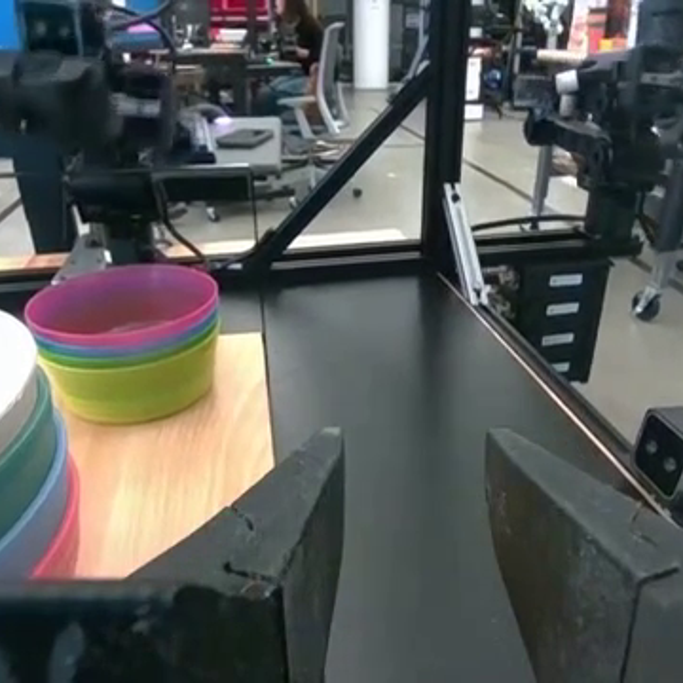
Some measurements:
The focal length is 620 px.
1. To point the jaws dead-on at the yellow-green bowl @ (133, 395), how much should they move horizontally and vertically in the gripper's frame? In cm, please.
The alignment correction needed for the yellow-green bowl @ (133, 395) in the gripper's own frame is 14.9 centimetres left and 10.0 centimetres down.
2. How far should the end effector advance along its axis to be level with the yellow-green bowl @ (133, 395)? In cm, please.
Counting only the direction the gripper points, the yellow-green bowl @ (133, 395) is ahead of the jaw tips by 24.5 centimetres.
